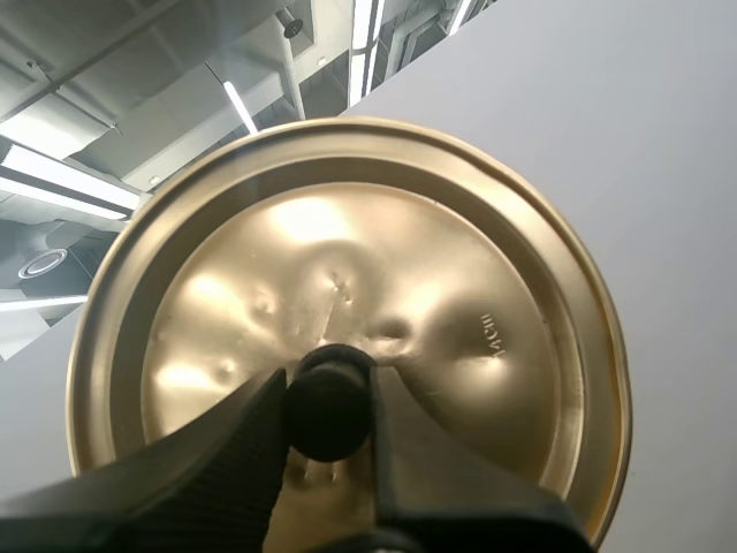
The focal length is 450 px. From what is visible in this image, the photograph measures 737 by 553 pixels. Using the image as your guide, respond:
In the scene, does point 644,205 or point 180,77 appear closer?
point 644,205

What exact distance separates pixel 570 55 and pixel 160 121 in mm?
2305

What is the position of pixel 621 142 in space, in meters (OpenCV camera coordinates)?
(0.234, -0.126, 0.424)

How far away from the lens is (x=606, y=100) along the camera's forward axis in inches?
16.67

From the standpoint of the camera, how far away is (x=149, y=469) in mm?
71

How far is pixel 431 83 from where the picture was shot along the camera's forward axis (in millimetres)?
414

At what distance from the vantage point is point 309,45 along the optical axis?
8.003 feet

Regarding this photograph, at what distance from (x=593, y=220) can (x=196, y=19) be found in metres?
2.011

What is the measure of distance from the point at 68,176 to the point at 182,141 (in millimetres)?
907

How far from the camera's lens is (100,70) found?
5.902ft

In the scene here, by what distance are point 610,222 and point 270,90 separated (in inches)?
99.31

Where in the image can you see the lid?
(461,334)

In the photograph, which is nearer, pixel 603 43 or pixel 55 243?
pixel 603 43

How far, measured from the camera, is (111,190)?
76.43 inches

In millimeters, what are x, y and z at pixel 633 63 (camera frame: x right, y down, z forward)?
(249, -203, 428)

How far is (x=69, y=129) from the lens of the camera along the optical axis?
1.939 m

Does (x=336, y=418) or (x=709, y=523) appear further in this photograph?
(x=709, y=523)

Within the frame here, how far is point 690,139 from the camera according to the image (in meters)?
0.430
